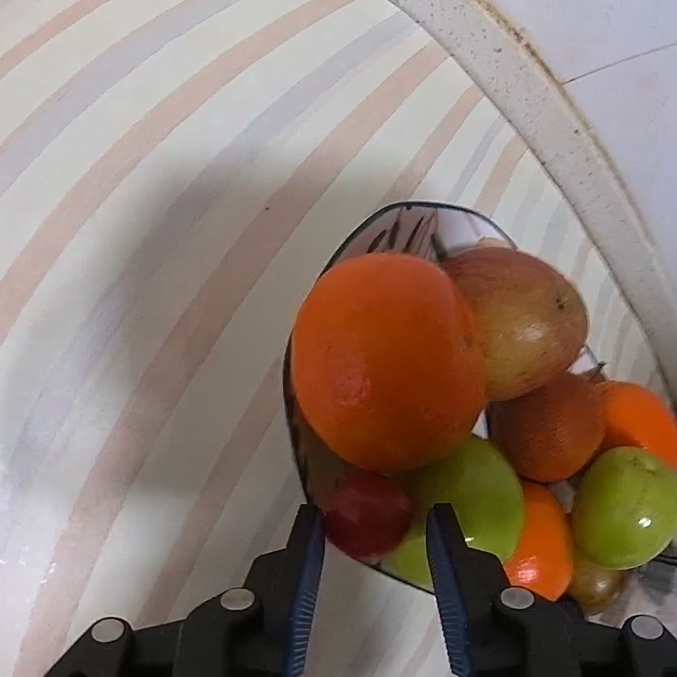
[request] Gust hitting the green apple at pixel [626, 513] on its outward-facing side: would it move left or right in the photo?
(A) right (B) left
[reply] B
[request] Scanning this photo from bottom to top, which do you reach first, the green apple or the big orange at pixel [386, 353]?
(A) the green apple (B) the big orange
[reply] A
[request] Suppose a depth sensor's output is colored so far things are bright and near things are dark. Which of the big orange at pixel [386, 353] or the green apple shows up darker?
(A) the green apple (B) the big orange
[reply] B
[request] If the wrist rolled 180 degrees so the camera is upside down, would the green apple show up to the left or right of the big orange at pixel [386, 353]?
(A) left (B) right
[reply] A
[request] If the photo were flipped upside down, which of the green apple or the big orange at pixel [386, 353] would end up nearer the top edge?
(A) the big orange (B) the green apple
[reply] B
